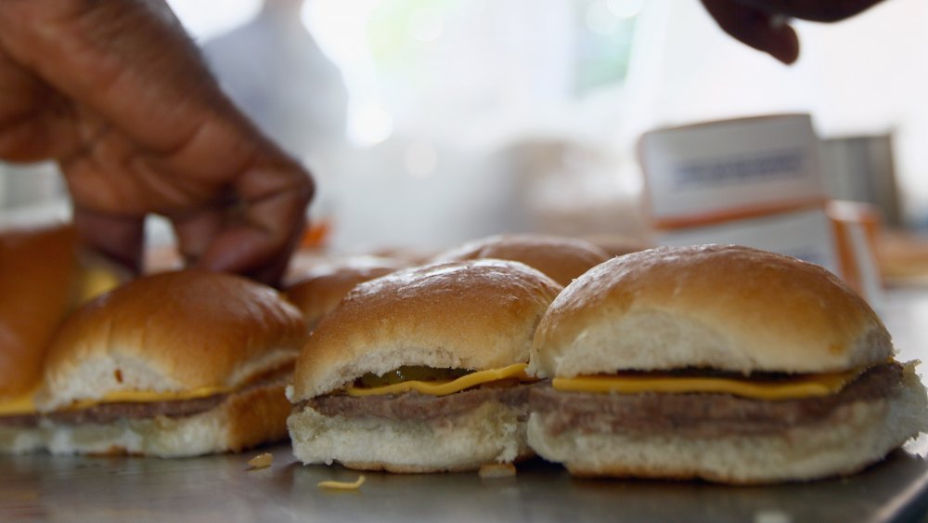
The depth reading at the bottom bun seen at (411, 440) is 266 millimetres.
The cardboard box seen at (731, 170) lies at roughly 427 millimetres from the camera.
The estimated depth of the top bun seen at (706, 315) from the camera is 235 millimetres.
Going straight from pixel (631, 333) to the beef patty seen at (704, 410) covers 20 millimetres.
